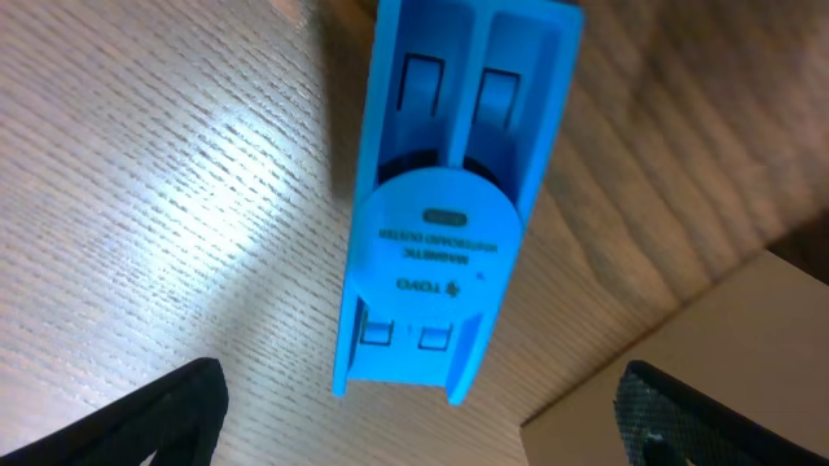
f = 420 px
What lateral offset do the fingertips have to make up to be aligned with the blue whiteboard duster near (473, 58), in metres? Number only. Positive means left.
-0.015
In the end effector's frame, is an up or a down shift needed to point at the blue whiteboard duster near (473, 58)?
up
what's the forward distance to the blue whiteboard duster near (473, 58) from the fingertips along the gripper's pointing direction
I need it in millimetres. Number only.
47
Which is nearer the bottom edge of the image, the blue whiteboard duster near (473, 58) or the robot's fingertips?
the robot's fingertips
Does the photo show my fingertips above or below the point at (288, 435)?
above
